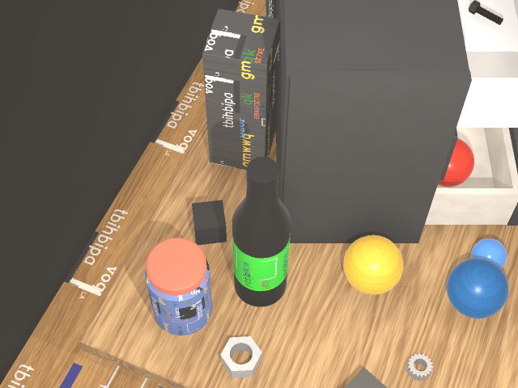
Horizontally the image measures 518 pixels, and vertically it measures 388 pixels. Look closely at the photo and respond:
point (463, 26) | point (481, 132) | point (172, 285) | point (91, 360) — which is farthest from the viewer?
point (91, 360)

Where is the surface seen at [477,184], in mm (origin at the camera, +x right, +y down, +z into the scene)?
(265, -11, 1068)

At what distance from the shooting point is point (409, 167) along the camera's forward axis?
90.6 centimetres

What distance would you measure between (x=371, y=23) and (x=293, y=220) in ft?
0.858

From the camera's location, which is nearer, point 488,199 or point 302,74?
point 302,74

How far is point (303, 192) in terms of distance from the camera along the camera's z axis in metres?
0.946

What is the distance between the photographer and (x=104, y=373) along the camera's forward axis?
1.693 meters

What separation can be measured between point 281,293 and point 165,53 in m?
1.016

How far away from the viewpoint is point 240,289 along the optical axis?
0.979 m

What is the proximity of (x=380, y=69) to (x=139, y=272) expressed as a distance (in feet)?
1.274

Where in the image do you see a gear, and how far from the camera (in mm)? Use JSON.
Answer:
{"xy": [422, 361], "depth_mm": 952}

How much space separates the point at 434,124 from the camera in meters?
0.844

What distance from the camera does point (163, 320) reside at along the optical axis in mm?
946

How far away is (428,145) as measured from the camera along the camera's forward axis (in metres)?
0.874

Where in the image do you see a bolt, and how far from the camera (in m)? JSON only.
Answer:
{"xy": [484, 12], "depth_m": 0.949}

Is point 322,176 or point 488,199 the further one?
point 488,199

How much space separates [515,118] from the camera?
0.868 m

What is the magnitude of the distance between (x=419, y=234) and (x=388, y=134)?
203mm

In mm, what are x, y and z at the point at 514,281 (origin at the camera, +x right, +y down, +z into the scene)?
(293, 101, 1013)
